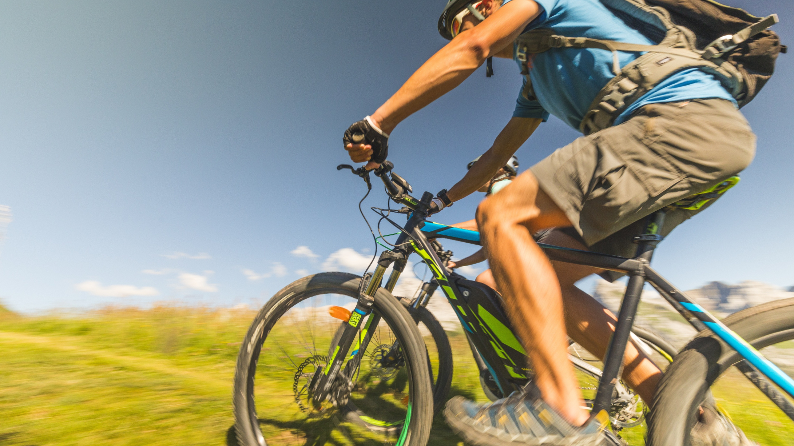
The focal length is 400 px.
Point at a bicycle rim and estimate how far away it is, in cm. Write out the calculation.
Position in the image: (306, 360)
Opposite edges: (244, 345), (411, 410)
Span in the image = sqrt((411 - 244)^2 + (410 - 345)^2) = 179 px
Actual span: about 57.2 cm
Distance = focal length * actual span / span in the image = 400 * 57.2 / 179 = 127.8 cm
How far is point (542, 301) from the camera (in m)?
0.793
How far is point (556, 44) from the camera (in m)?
0.863
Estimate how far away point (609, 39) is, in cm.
82.8
